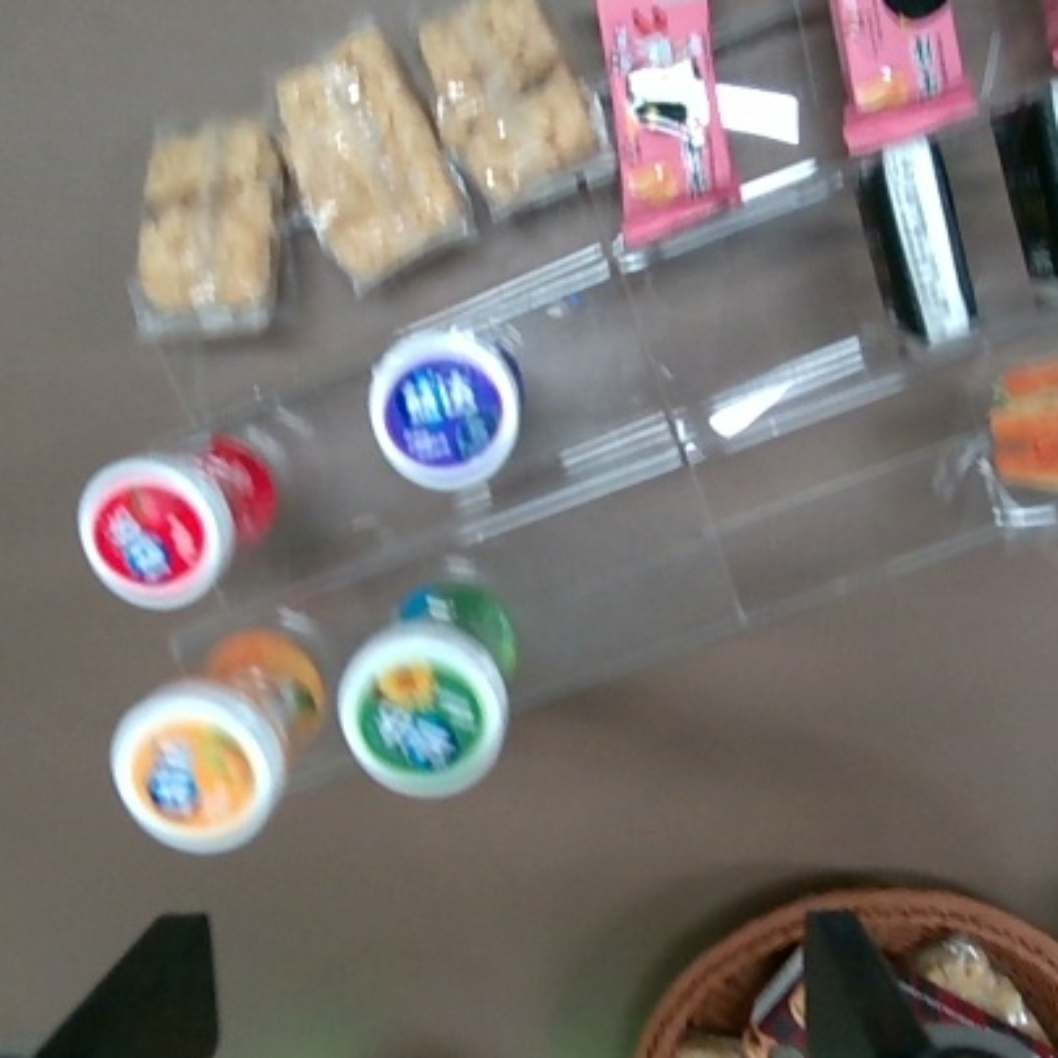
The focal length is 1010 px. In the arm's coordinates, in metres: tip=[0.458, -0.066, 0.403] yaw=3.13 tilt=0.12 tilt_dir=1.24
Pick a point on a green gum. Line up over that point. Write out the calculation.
Green gum: at (425, 705)
Spot straight below the gripper: (595, 492)
Error right in the image ≈ -0.052 m
Error up in the image ≈ -0.034 m
Image right, in the arm's axes = (cos(yaw), sin(yaw)) = (cos(3.13), sin(3.13)) = (-1.000, 0.012)
Image up, in the arm's axes = (-sin(yaw), cos(yaw)) = (-0.012, -1.000)
Move = error right · image right + error up · image up = -0.052 · (-1.000, 0.012) + (-0.034) · (-0.012, -1.000) = (0.052, 0.033) m
New position = tip + move = (0.458, -0.066) + (0.052, 0.033) = (0.510, -0.033) m
Distance to move = √(0.052² + 0.033²) = 0.062 m
Already lined up (within 0.02 m)? 0.062 ≥ 0.02, so no
